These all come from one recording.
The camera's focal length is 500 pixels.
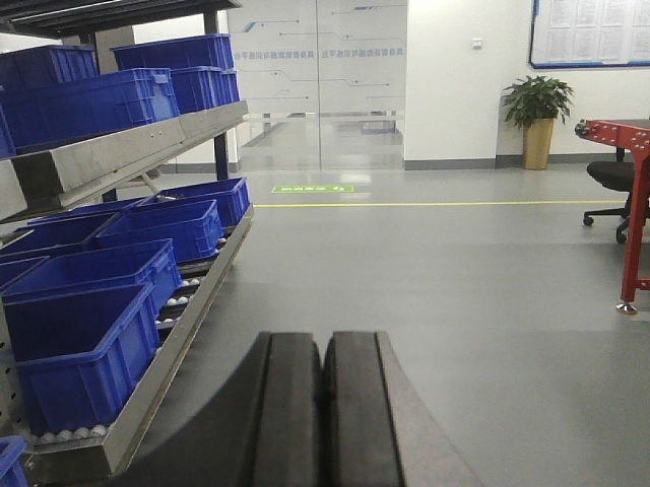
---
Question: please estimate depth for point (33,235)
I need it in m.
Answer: around 2.03m

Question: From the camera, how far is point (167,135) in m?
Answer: around 1.31m

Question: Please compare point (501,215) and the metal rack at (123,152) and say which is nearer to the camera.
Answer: the metal rack at (123,152)

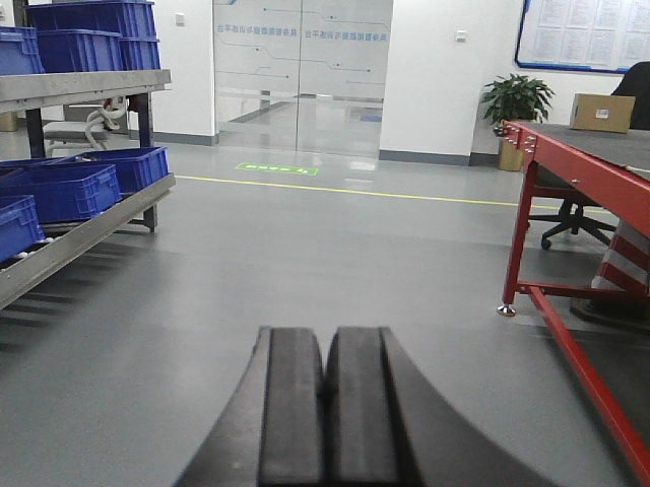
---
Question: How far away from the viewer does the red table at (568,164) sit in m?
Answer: around 1.60m

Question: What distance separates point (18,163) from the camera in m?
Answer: around 2.43m

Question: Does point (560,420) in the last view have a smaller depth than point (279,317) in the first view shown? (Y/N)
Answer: Y

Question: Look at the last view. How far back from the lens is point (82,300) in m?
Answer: around 2.03m

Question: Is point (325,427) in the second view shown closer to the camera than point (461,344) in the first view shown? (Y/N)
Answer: Y

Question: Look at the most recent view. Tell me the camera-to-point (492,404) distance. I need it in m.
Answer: around 1.55m

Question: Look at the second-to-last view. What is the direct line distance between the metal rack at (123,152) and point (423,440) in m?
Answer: around 1.05m

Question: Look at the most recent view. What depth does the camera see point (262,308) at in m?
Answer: around 2.03m

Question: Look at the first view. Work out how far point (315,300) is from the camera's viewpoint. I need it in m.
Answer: around 2.29m

